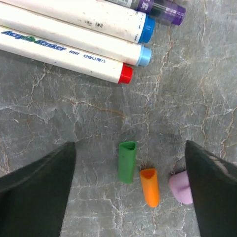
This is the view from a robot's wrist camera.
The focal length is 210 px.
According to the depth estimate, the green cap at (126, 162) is 15 cm from the camera.
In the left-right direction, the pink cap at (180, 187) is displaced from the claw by 4 cm right.
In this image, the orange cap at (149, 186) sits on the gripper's right.
